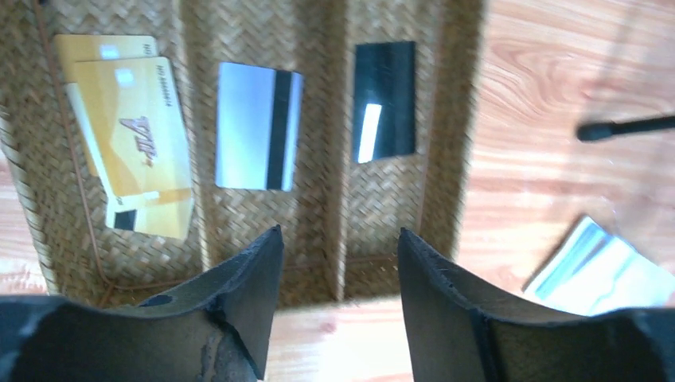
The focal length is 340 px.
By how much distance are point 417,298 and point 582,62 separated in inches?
11.85

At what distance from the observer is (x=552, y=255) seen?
1.208ft

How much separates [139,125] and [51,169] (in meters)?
0.055

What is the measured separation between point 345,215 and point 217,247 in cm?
10.1

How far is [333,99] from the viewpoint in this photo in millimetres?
235

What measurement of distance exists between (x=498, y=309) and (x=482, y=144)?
25.5 cm

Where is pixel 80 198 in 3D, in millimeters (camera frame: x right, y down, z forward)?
(-175, 3, 227)

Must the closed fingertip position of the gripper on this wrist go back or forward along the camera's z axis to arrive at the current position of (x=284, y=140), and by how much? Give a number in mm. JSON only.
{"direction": "forward", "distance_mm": 100}

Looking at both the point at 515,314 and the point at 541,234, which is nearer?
the point at 515,314

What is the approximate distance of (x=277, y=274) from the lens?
13.2 cm

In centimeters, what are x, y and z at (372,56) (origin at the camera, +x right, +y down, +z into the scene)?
(2.0, -9.9, 24.7)

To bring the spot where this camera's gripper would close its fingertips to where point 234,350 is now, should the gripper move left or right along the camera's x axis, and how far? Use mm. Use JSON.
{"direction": "left", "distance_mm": 24}

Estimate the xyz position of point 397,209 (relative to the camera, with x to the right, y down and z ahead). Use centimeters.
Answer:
(4.6, 1.3, 29.4)

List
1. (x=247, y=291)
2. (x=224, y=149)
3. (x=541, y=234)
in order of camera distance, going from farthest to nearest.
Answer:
1. (x=541, y=234)
2. (x=224, y=149)
3. (x=247, y=291)

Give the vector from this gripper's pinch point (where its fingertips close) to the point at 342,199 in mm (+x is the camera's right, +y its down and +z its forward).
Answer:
(1, -14, 89)

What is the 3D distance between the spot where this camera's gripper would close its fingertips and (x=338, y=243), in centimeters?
10.0

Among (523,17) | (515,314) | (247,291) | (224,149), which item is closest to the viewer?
(515,314)

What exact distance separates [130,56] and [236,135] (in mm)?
79

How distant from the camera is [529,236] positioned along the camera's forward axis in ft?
1.147

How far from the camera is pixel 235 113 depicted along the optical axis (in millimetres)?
235

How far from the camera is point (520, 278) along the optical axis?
0.367m

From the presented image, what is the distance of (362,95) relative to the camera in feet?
0.832

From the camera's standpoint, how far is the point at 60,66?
20.4 centimetres

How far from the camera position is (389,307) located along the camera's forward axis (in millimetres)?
334

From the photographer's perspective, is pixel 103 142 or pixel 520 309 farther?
pixel 103 142

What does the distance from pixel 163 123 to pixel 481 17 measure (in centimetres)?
21.8
